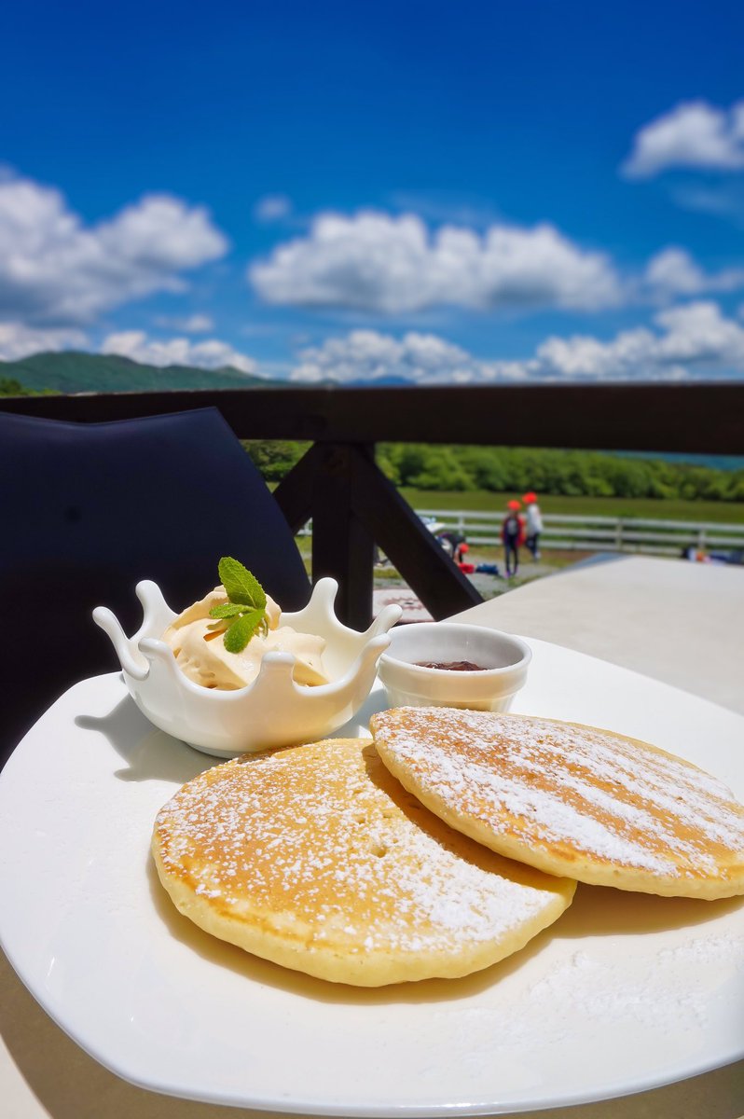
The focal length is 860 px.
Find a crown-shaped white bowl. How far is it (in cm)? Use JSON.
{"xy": [261, 697], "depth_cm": 30.4}
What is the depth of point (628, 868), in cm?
23.0
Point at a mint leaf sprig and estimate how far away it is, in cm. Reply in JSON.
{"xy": [240, 605], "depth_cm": 35.0}
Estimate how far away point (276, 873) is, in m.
0.229
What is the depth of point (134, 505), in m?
0.498
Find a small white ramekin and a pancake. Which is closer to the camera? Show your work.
Small white ramekin: pixel (453, 682), depth ≈ 35.9 cm
Pancake: pixel (343, 869), depth ≈ 22.9 cm
Depths: 22.9 < 35.9
Answer: pancake
